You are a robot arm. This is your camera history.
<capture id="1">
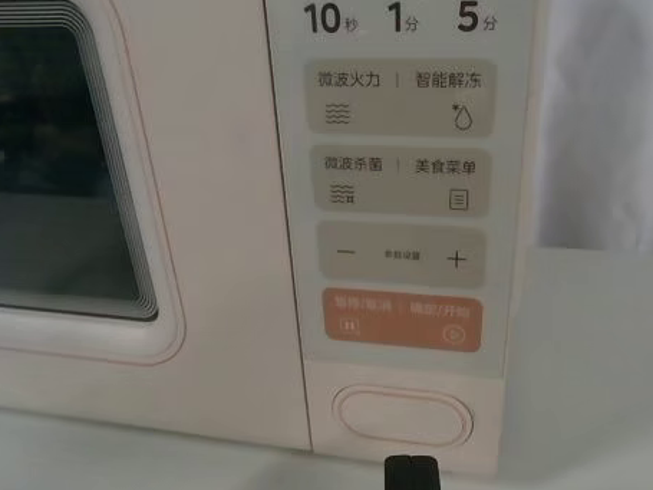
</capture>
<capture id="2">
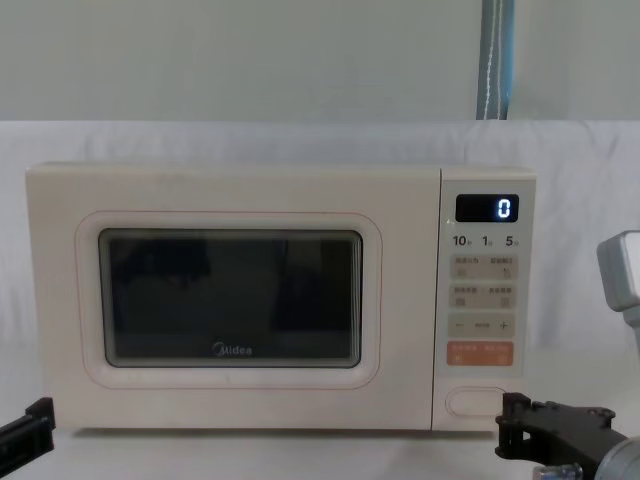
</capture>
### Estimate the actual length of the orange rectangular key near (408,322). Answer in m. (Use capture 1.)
0.059 meters

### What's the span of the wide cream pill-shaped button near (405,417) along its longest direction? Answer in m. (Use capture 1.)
0.057 meters

